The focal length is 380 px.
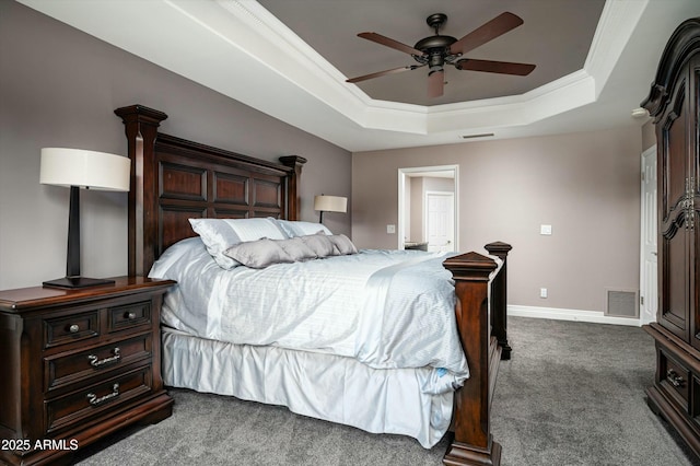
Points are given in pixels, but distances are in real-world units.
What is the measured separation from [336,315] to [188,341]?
3.53 ft

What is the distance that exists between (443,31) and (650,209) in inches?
126

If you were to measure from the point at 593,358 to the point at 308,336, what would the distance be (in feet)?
8.63

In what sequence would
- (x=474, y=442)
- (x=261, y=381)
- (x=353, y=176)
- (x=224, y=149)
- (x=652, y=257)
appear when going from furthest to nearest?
(x=353, y=176), (x=652, y=257), (x=224, y=149), (x=261, y=381), (x=474, y=442)

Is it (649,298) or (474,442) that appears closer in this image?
(474,442)

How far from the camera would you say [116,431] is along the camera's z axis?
1879 mm

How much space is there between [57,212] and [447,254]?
288 centimetres

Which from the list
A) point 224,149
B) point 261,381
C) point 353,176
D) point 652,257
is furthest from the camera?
point 353,176

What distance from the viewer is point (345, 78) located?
12.7 ft

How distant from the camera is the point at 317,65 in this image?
3455mm

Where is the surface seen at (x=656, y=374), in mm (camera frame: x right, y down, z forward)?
(1857, 858, 2297)

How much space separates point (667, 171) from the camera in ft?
7.20

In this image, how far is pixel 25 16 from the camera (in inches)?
81.0

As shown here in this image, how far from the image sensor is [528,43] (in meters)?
3.12

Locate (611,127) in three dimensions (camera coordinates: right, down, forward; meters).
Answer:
(3.12, -1.26, 4.52)

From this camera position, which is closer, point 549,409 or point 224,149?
point 549,409

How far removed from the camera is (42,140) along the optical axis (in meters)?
2.13

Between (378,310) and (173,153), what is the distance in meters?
2.00

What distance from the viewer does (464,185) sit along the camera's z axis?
5.35 meters

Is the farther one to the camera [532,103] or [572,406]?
[532,103]

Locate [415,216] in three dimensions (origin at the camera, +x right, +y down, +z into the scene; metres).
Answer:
(1.52, -0.40, 8.85)

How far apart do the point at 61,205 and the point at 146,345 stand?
0.97 metres

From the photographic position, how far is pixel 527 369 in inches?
116
